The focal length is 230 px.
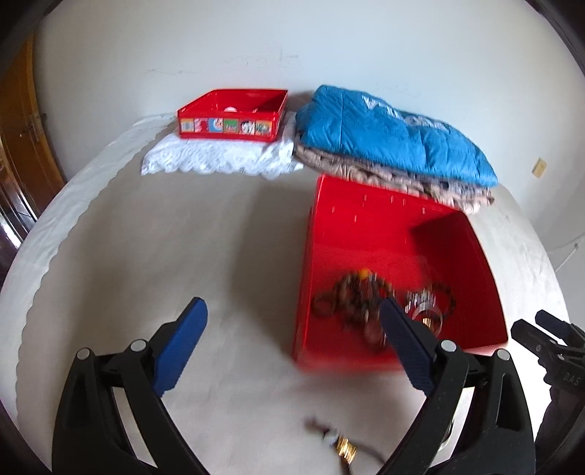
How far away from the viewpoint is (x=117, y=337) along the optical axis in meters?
0.179

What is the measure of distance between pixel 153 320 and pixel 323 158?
0.388 metres

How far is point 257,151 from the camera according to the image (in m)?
0.394

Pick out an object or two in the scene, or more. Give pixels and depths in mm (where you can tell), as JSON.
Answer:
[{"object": "white lace cloth", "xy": [219, 160]}, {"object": "folded blue quilt", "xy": [394, 131], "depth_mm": 361}, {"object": "red open box", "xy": [366, 234], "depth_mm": 319}]

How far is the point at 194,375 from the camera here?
0.571 feet

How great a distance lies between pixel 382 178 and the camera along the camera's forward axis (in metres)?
0.392

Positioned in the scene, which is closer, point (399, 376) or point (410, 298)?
point (399, 376)

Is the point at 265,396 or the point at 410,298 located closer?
the point at 265,396

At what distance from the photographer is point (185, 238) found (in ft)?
0.911

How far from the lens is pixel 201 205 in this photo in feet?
1.050

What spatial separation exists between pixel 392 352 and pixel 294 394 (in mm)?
115

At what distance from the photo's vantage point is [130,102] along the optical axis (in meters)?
0.536

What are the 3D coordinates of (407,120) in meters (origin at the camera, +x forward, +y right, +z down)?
(0.414, 0.261, -0.274)

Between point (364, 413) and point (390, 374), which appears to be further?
point (390, 374)

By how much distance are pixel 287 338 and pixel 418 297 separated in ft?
0.545

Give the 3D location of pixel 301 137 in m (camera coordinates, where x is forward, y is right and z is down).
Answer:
(0.389, 0.015, -0.192)

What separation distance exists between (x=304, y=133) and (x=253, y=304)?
0.300 meters

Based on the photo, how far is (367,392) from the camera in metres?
0.179
